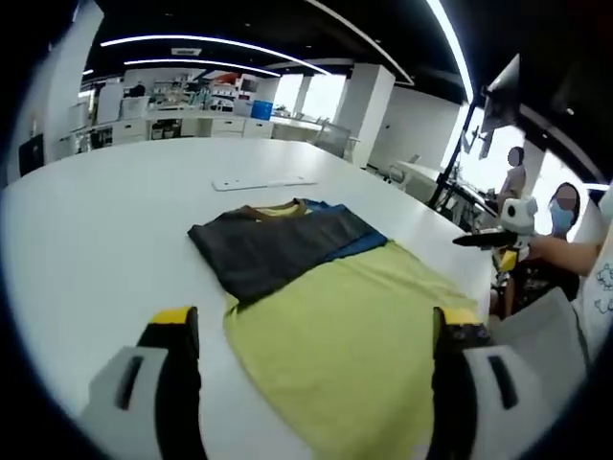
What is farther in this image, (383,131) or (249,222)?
(383,131)

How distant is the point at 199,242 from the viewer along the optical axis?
0.825 feet

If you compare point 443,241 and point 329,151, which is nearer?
point 443,241

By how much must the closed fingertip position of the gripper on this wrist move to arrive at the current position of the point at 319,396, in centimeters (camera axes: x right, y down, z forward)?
(0.7, 10.0, 0.6)

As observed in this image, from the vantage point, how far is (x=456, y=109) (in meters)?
3.230

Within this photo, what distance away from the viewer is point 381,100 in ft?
12.211

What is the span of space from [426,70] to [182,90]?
6306 mm

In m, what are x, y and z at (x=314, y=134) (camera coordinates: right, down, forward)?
(0.007, -1.454, 3.019)

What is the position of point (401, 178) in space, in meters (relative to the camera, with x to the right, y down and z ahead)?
(1.338, -0.711, 2.831)

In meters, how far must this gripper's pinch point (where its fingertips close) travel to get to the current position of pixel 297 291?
0.114

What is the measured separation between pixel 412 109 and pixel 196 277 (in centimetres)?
541.1

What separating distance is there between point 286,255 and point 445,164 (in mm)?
4876

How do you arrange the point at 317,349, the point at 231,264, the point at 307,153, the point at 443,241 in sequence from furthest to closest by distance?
1. the point at 307,153
2. the point at 443,241
3. the point at 231,264
4. the point at 317,349

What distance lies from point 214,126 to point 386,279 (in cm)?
232.8

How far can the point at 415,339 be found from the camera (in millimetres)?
203

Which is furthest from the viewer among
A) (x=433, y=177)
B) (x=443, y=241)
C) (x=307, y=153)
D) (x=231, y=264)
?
(x=433, y=177)

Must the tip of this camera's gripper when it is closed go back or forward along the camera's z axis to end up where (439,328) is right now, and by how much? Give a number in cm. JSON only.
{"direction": "back", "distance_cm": 4.7}

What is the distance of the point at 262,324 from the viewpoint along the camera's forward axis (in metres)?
0.183

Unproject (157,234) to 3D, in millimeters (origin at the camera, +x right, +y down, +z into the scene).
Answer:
(-239, 14, 240)

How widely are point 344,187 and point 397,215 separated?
18.9 centimetres

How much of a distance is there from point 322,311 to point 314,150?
0.962 meters

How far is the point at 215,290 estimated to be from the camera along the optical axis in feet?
0.665

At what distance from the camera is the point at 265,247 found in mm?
284

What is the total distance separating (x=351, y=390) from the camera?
0.457 feet

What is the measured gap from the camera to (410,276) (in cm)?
31.4

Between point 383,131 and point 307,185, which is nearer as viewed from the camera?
point 307,185

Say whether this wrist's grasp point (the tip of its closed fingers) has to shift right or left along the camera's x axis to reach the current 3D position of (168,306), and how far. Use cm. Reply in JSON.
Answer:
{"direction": "left", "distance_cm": 15.4}
